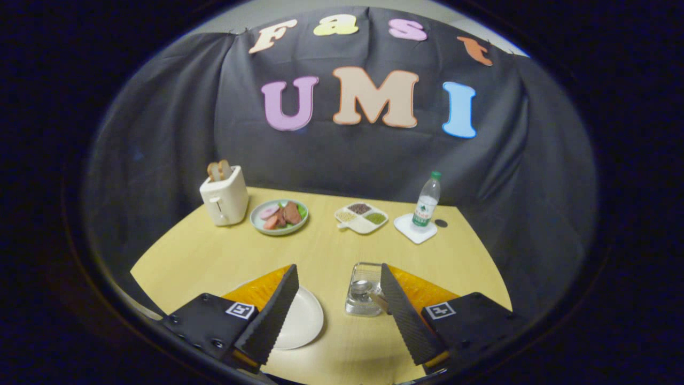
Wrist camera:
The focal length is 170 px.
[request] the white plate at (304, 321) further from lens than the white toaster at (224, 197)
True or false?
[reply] false
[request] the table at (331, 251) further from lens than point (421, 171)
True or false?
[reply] false
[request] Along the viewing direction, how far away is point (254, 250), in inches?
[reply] about 17.2 in
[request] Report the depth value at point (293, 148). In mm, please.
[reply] about 745 mm
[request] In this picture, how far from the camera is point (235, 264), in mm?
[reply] about 377 mm
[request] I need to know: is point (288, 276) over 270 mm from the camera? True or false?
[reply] false
